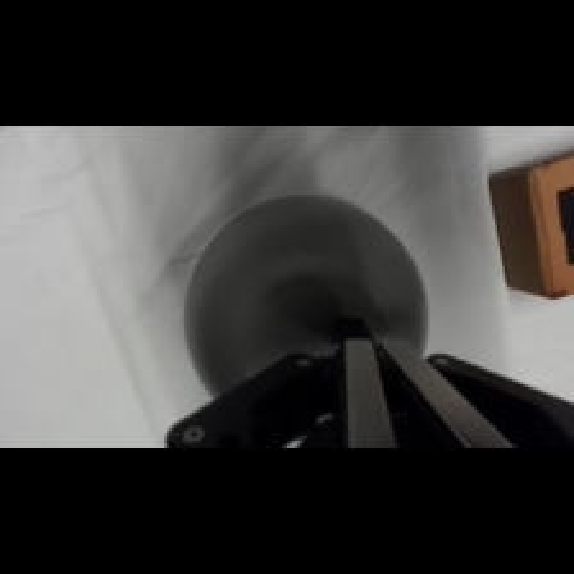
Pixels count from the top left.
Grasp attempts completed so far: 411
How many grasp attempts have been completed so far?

411 grasp attempts

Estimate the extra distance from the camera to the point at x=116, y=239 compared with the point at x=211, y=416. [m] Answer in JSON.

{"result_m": 0.131}

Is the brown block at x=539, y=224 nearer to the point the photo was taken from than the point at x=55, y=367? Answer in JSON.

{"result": true}

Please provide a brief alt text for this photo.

Robot gripper above a round grey object

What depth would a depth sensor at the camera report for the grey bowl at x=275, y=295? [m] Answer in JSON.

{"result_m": 0.167}

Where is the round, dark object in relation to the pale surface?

The round, dark object is on the pale surface.

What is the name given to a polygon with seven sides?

A polygon with seven sides is called a heptagon.

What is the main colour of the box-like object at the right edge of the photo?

Brown

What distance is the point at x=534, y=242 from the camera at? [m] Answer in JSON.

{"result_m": 0.206}

